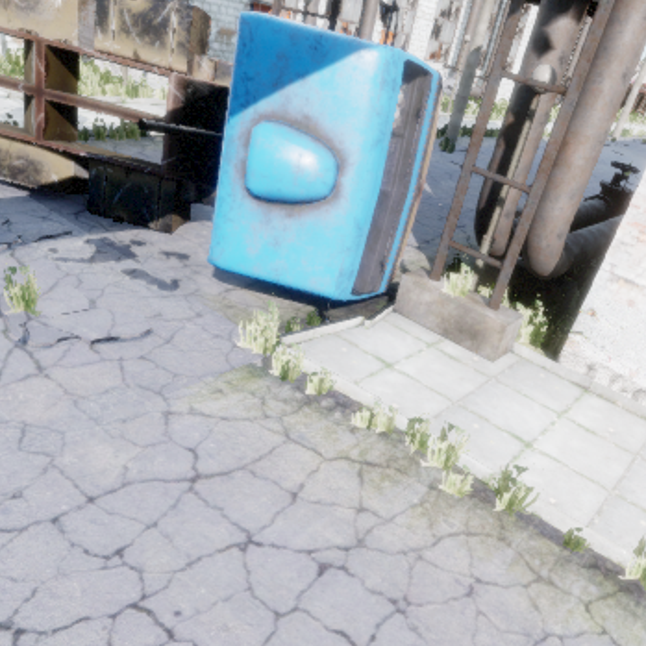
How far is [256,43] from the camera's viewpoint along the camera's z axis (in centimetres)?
704

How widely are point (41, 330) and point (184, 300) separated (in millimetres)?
1859

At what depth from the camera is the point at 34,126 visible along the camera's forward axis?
9.82m

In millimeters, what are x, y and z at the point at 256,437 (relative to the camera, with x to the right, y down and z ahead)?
(-640, 1160, 5738)

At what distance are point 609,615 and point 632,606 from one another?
29 centimetres

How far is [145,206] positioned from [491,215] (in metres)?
5.37

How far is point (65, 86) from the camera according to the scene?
10.2 metres

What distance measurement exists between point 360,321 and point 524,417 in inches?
103

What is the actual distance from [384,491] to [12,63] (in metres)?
18.6

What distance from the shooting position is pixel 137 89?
19.1 m

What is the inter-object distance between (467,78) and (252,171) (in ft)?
63.4

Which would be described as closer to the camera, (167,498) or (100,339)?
(167,498)

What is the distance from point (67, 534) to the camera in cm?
432

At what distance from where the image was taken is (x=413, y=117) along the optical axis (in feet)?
26.2

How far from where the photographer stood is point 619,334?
7713mm

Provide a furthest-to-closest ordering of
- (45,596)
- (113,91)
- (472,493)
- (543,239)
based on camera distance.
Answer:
(113,91) > (543,239) > (472,493) > (45,596)

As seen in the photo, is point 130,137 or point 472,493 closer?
point 472,493

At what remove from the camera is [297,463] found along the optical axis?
5488 mm

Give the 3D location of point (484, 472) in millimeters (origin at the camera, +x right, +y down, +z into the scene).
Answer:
(1623, 1523, 5674)

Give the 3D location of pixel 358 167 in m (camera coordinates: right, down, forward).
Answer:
(0.43, -1.69, 7.18)

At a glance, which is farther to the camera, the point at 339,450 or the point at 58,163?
the point at 58,163

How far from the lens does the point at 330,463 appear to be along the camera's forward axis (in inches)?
219

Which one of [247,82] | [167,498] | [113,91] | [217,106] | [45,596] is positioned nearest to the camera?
[45,596]
